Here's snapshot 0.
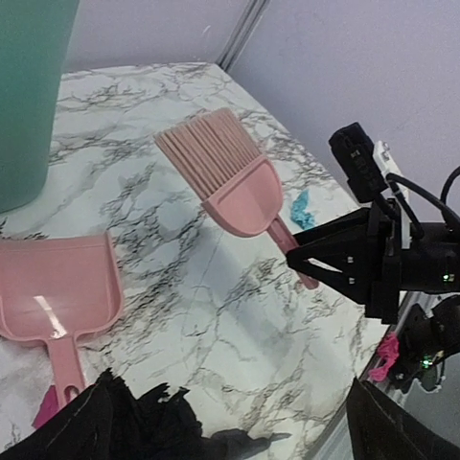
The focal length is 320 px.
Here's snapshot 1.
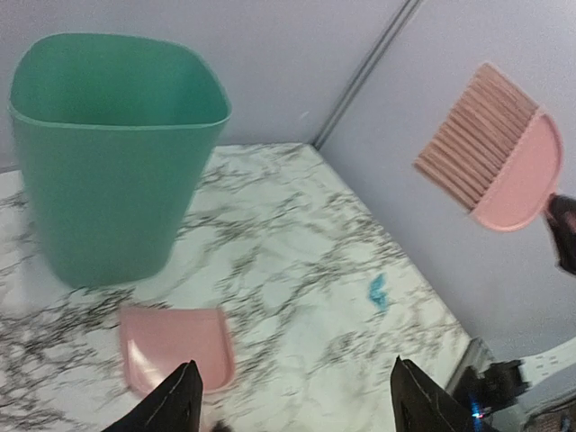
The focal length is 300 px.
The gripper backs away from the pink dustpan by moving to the right.
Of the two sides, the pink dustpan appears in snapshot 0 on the left.
